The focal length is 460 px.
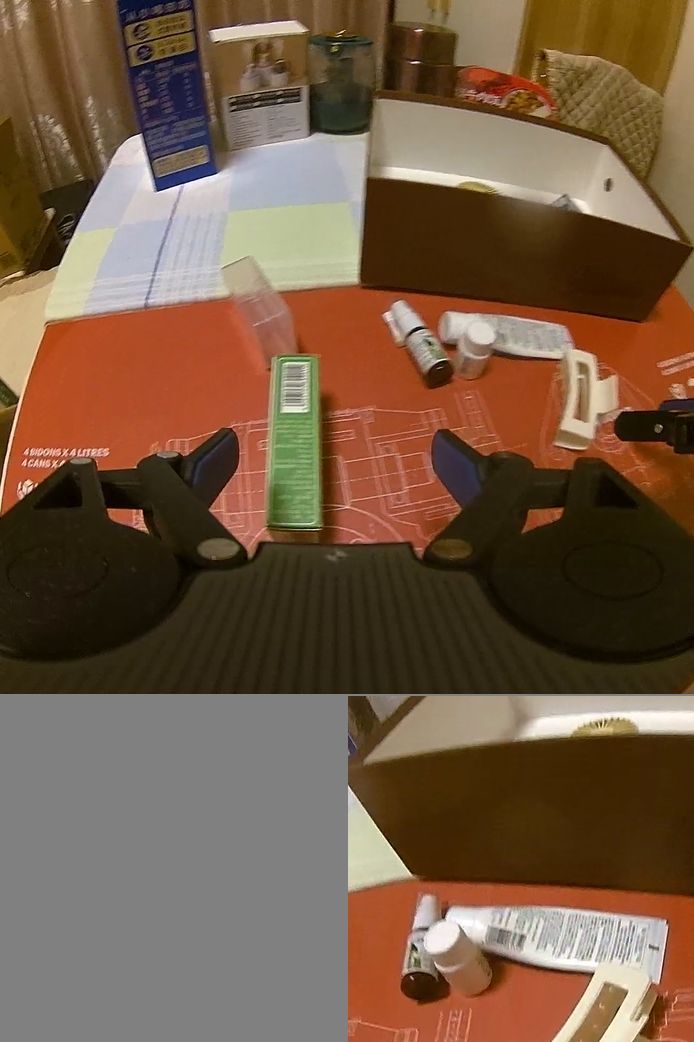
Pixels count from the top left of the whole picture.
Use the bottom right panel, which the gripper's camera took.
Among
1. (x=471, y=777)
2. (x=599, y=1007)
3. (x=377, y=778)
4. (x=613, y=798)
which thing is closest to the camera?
(x=599, y=1007)

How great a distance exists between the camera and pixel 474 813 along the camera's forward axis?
0.303 metres

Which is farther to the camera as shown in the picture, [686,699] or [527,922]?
[686,699]

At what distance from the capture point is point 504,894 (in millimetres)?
346

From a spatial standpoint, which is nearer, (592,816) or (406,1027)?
(592,816)

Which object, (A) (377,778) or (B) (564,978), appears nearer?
(B) (564,978)

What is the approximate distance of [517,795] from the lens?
0.906ft

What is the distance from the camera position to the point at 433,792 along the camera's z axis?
30.0cm

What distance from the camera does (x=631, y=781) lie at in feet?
0.780

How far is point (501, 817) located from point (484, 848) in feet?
0.125

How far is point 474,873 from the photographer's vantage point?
35.9cm

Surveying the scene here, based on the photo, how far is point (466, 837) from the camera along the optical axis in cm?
32.5

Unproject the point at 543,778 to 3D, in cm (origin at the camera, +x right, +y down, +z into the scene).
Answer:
(1.2, -5.0, 25.9)

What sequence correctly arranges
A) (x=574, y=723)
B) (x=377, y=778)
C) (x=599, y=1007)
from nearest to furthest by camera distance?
(x=599, y=1007), (x=377, y=778), (x=574, y=723)

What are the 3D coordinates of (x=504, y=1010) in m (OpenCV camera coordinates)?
(-0.011, 0.085, 0.275)

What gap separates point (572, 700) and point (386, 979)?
0.339m

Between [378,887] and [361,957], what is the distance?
3.01 inches

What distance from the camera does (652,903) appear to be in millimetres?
295

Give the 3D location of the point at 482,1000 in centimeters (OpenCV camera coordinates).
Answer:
(-2.5, 8.1, 28.6)

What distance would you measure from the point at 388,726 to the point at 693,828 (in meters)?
0.245

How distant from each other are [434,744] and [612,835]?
0.208 meters

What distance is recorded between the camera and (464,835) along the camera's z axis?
1.063 feet

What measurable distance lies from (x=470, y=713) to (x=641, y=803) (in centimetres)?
26.3
